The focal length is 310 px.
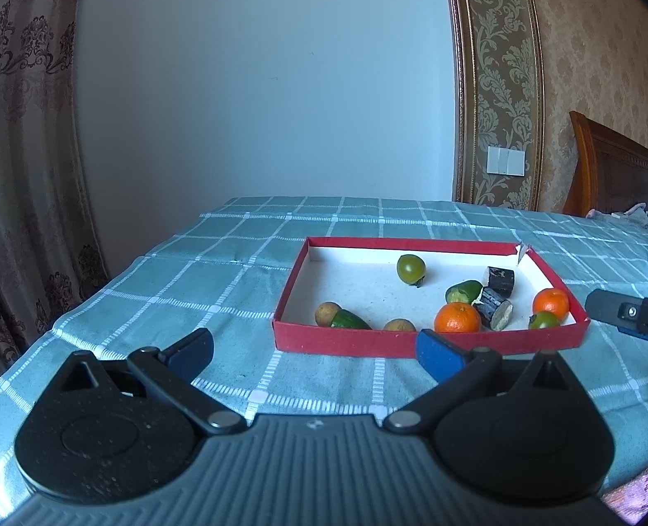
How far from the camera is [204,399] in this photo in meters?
0.067

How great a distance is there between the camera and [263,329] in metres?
0.292

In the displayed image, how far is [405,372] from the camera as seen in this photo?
235mm

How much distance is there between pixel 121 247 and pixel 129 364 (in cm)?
106.4

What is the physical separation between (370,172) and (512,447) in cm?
92.9

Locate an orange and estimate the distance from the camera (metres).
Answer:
[457, 317], 0.243 metres

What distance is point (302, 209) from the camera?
658 mm

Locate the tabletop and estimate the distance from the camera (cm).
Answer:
(159, 291), 35.2 cm

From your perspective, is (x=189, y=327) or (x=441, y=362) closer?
(x=441, y=362)

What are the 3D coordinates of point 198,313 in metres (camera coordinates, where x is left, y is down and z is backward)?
(0.136, 0.056, -0.313)

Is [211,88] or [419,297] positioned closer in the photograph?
[419,297]

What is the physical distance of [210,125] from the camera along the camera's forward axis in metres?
0.810

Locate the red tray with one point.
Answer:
[344,346]

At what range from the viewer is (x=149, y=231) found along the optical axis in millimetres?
915

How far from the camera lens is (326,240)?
409mm

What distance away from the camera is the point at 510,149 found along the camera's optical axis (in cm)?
85.0

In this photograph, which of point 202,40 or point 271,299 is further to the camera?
point 202,40

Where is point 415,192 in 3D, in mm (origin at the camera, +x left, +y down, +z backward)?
(-297, -226, -948)

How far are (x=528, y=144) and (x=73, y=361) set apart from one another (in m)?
1.200

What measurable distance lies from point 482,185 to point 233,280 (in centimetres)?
86.0
